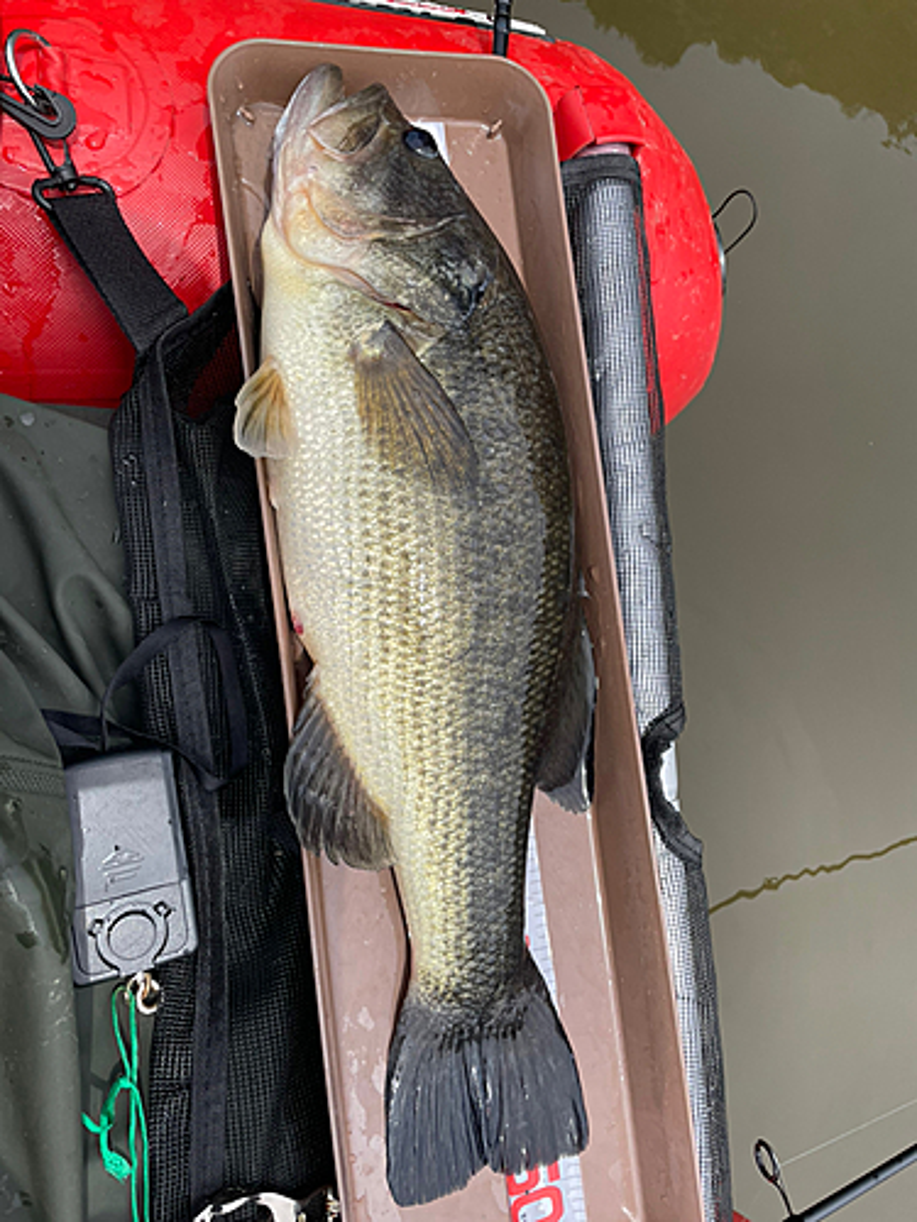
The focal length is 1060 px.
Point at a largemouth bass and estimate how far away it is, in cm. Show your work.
Location: (421, 604)
Edges: (333, 67), (490, 1162)
Apparent size = √((490 − 333)² + (1162 − 67)²) = 1106 px
Actual size ≈ 47.5 cm
Distance from the camera = focal length × actual size ÷ apparent size = 1060 × 47.5 ÷ 1106 = 45.5 cm
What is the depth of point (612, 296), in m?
0.567
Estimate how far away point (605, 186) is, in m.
0.565
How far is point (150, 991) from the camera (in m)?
0.455
